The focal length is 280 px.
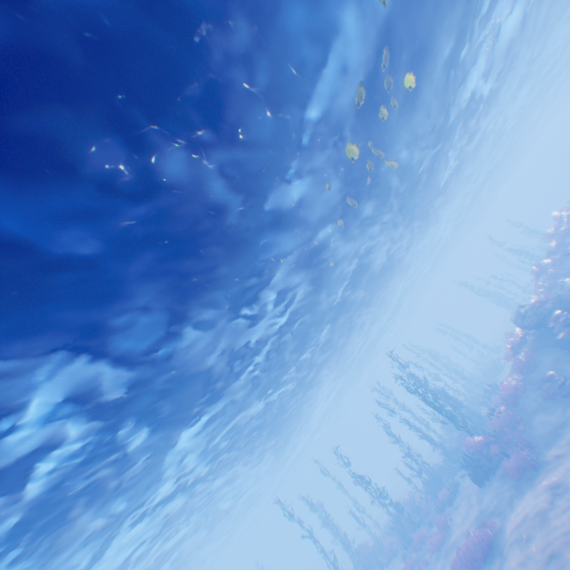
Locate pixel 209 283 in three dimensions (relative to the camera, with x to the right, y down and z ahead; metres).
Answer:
(-2.60, -0.05, 9.84)

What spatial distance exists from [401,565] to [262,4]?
2839cm

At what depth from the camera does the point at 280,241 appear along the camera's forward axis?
11.5m

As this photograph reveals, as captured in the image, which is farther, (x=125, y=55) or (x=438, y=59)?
(x=438, y=59)

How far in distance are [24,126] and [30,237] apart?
197 cm

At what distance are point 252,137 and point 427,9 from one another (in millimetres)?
8893

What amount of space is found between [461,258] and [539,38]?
65792mm

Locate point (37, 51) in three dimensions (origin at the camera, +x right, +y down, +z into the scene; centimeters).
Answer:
(-372, -352, 429)

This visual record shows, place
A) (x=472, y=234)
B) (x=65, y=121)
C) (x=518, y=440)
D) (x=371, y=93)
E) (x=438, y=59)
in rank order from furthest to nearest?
(x=472, y=234) → (x=518, y=440) → (x=438, y=59) → (x=371, y=93) → (x=65, y=121)

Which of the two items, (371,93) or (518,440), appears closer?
(371,93)

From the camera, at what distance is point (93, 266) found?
6.62 meters

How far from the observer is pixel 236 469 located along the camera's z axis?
2594 centimetres

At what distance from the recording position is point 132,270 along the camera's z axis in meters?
7.41

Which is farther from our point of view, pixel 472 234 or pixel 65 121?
pixel 472 234

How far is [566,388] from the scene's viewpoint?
13.5 m

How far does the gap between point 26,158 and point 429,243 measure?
36.8 meters

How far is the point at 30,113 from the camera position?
4.58 m

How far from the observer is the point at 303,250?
43.6 ft

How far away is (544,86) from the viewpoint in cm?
3353

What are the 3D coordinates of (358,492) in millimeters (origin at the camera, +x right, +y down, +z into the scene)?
(17177, 48407, 66625)

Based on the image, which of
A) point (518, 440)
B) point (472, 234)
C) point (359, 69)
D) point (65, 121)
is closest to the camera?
point (65, 121)

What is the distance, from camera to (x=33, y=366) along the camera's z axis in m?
6.88

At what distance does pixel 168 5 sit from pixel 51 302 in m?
6.37
